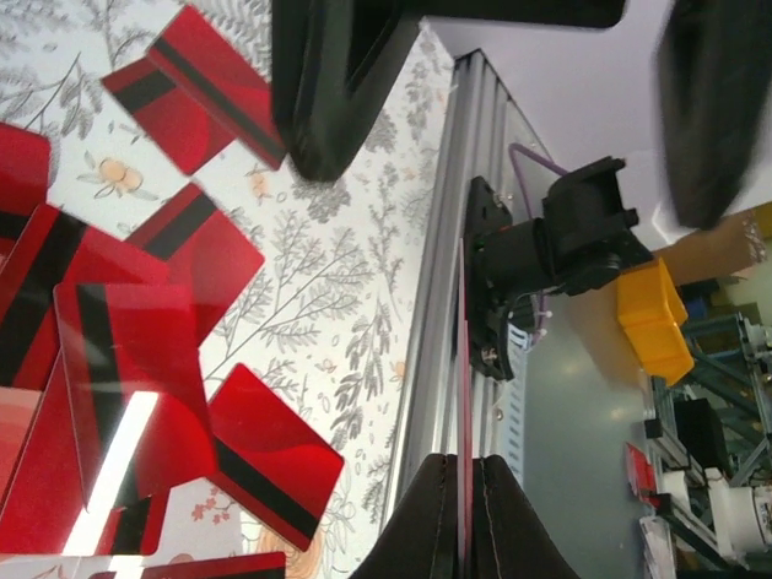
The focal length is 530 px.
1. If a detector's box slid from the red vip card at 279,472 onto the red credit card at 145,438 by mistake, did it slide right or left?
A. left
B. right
A.
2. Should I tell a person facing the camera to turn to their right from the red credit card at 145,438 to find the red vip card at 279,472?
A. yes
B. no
B.
